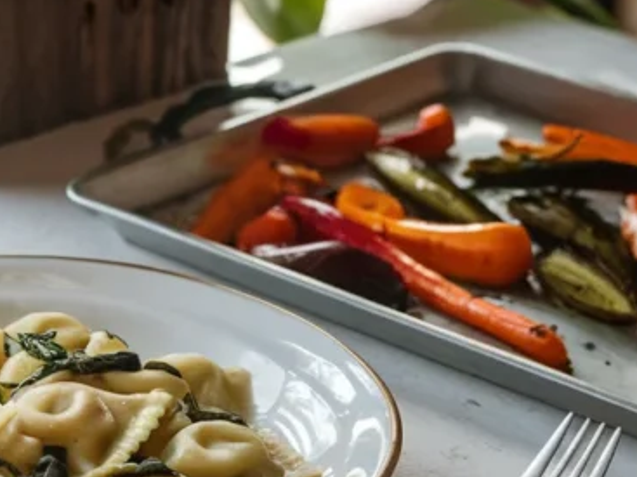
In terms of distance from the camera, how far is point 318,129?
1.40 meters

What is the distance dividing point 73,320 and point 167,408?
122mm

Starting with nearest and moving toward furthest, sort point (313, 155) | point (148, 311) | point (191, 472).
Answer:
point (191, 472)
point (148, 311)
point (313, 155)

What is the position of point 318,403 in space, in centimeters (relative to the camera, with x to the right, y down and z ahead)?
(0, 9, 99)

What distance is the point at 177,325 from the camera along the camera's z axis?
1.07 meters

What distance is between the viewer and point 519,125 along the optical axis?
154cm

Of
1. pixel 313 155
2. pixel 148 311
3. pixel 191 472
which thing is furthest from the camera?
pixel 313 155

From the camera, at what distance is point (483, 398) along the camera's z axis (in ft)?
3.54

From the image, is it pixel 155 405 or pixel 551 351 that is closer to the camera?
pixel 155 405

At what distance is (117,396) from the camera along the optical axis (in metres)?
0.90

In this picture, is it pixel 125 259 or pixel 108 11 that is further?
pixel 108 11

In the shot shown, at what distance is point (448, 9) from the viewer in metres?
1.81

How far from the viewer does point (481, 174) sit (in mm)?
1375

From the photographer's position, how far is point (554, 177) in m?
1.36

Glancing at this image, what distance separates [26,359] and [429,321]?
32 cm

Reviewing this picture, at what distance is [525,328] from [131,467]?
357 mm

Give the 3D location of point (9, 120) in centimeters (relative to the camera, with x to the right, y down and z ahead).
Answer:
(-24, -9, 141)

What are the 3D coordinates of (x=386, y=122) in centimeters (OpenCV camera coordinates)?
(5, -9, 151)

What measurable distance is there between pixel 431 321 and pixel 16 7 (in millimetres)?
420

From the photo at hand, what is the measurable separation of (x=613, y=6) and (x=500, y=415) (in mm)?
1840

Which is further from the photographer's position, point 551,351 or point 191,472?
point 551,351

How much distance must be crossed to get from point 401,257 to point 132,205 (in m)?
0.19

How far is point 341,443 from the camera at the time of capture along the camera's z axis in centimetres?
94
